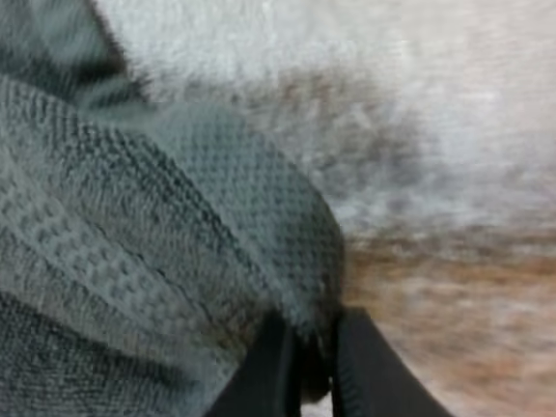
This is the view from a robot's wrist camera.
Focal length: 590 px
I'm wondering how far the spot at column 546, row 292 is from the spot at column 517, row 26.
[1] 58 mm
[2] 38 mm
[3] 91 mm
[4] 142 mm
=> 1
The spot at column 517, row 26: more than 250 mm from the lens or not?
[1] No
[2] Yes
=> 1
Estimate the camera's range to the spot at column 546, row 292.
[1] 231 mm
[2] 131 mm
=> 2
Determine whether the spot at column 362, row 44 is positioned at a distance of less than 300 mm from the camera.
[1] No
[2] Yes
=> 2
